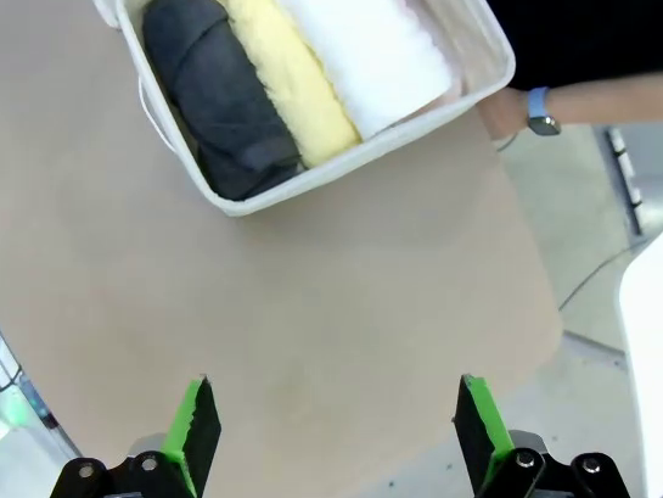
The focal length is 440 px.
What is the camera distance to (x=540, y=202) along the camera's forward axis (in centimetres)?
155.6

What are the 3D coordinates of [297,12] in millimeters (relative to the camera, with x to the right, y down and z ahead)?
(-29, -193, 324)

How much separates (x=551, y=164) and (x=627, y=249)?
59.1 centimetres

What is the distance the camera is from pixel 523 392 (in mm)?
1583

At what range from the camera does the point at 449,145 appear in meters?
0.474

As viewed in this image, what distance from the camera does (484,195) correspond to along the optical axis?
48.7 cm

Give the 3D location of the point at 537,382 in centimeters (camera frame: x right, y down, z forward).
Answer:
(83.4, 54.1, 159.8)

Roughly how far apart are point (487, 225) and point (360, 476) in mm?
338

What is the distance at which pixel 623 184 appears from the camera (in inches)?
63.45

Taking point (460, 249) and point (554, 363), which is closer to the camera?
point (460, 249)

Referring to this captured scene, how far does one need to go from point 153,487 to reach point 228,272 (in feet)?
1.189

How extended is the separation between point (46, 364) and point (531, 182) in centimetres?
160.8

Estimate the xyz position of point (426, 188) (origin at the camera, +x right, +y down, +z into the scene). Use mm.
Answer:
(104, -67, 472)

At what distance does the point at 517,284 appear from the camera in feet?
1.665

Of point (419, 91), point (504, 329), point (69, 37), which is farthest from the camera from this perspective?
point (504, 329)

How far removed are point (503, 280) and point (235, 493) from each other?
0.410 metres

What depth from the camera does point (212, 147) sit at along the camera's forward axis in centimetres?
34.8

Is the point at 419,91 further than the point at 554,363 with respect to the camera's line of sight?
No

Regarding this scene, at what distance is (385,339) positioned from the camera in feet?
1.566

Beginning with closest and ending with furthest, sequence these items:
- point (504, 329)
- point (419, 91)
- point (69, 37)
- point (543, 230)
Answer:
point (419, 91) < point (69, 37) < point (504, 329) < point (543, 230)

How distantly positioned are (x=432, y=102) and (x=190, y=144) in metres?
0.202

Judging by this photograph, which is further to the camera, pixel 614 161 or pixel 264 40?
pixel 614 161

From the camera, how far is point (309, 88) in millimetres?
357
